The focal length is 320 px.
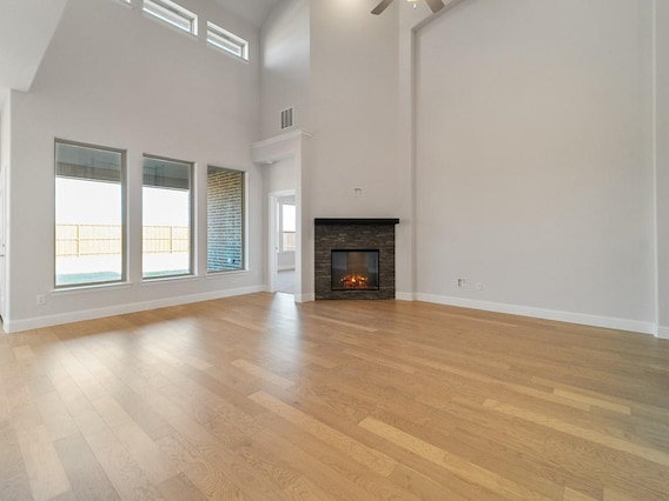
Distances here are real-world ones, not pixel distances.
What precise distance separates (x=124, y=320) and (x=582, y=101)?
702cm

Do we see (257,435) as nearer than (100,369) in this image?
Yes

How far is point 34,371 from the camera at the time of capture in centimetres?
292

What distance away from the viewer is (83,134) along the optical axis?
469 cm

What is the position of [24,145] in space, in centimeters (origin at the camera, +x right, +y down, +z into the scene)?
(-402, -137, 420)

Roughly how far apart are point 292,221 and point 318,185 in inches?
249

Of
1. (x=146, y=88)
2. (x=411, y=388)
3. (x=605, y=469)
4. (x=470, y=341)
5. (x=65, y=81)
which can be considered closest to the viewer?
(x=605, y=469)

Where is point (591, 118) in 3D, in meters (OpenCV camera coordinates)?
(3.38, -1.74, 4.15)

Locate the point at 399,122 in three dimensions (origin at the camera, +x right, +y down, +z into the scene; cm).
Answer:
(123, -239, 597)

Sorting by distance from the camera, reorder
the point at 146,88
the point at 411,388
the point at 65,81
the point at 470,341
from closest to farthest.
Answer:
the point at 411,388 < the point at 470,341 < the point at 65,81 < the point at 146,88

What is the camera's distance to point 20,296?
13.7ft

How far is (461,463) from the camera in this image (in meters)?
1.66

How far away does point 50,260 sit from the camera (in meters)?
4.45

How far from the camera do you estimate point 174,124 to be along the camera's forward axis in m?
5.65

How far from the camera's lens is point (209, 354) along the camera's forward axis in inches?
129

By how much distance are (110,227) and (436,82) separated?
5.96 m

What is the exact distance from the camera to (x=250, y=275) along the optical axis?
22.7ft

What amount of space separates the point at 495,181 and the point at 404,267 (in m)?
2.10

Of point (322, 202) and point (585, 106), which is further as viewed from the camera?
point (322, 202)

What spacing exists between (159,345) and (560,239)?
5.29 meters

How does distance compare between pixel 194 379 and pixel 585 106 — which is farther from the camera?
pixel 585 106

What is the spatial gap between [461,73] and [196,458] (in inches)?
241

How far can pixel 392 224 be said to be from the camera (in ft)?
19.7
